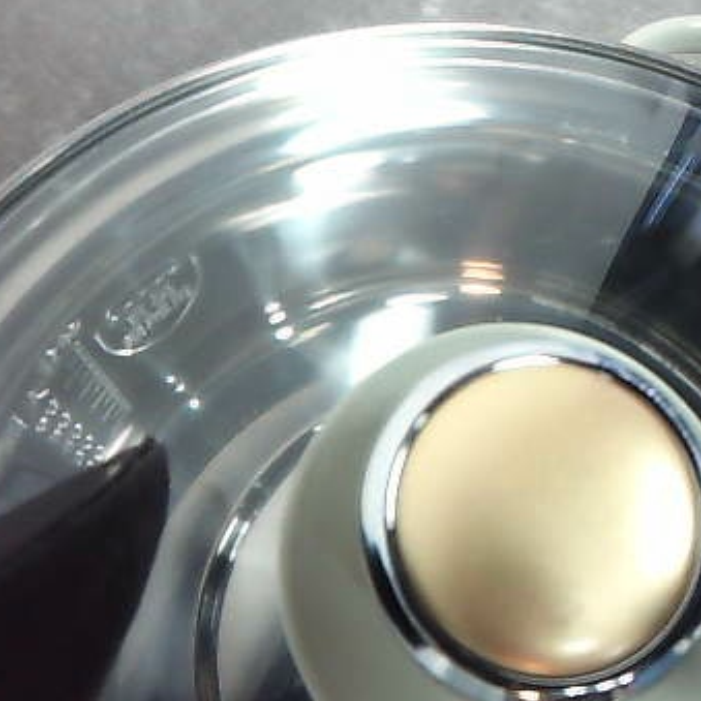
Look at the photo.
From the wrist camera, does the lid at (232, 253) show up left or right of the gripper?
left

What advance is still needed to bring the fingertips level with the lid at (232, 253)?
~76 mm

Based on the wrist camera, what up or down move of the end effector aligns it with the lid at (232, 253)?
up 5 mm

